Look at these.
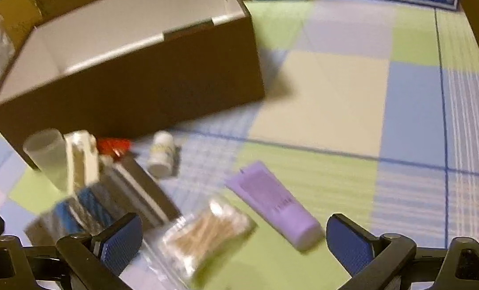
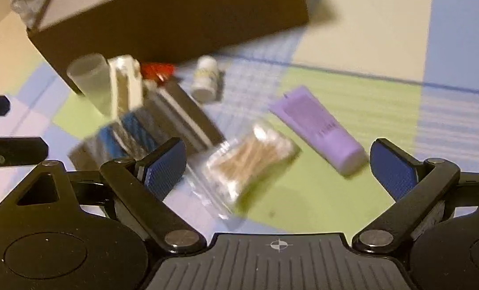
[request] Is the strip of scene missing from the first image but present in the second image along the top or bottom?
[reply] Bottom.
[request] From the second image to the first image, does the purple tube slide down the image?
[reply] Yes.
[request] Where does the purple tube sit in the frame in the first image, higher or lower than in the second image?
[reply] Lower.
